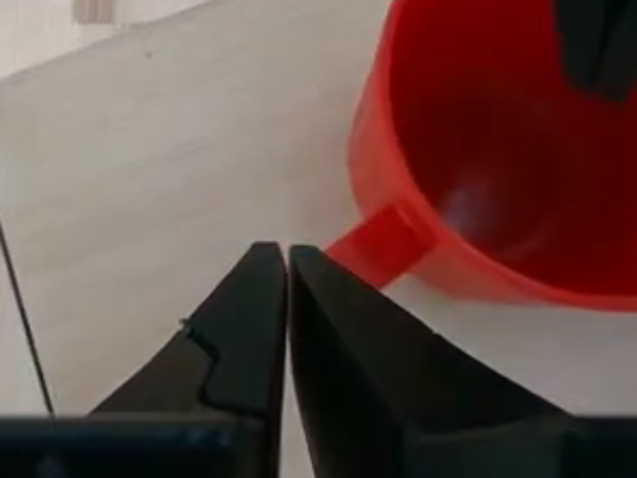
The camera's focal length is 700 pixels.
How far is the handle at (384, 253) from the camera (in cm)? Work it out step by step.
Actual span ≈ 1.3 cm
Edges: (358, 226), (402, 273)
Span in pixels = √((402 − 358)² + (273 − 226)²) = 64 px
Depth = focal length × actual span ÷ span in pixels = 700 × 1.3 ÷ 64 = 14.2 cm
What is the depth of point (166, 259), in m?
0.224
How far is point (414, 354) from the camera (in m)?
0.069
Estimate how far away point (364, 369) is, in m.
0.066
